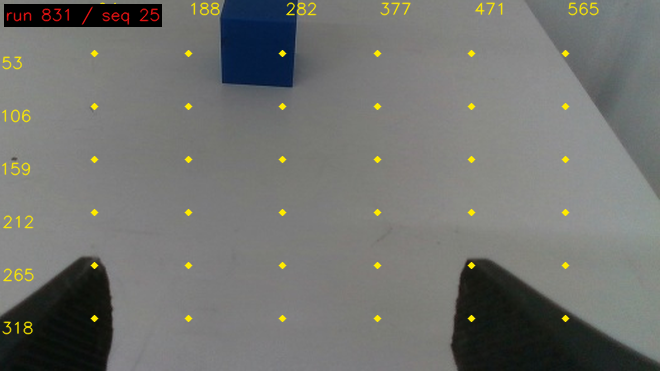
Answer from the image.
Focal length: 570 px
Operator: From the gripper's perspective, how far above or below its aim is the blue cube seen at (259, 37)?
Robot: 0.004 m up
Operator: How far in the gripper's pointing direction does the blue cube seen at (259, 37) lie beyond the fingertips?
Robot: 0.286 m
